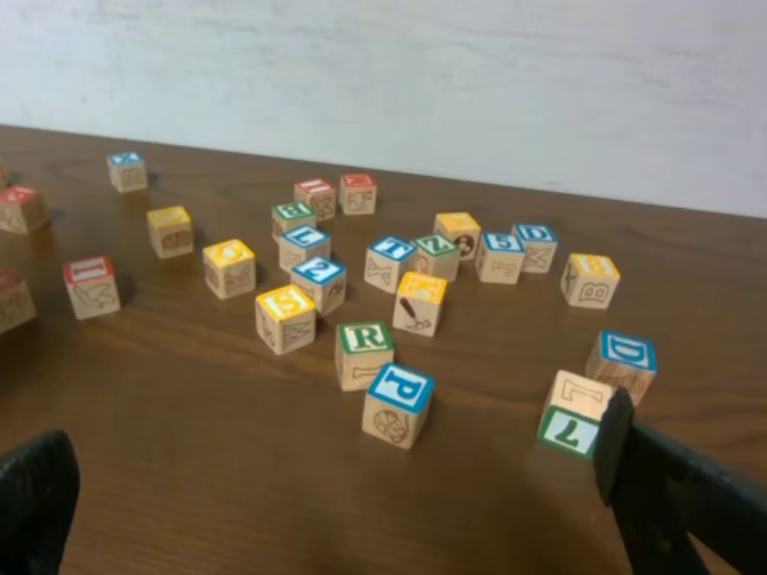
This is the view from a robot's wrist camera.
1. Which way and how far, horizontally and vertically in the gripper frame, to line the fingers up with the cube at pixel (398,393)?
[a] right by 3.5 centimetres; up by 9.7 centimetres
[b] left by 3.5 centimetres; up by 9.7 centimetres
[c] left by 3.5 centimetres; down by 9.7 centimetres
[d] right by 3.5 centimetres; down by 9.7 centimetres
[d] right by 3.5 centimetres; down by 9.7 centimetres
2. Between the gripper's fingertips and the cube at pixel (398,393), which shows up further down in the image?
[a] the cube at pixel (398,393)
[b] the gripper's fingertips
[b] the gripper's fingertips
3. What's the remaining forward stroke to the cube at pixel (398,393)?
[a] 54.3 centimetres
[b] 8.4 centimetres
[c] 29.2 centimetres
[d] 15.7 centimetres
[d] 15.7 centimetres
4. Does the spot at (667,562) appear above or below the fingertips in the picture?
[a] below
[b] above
[a] below
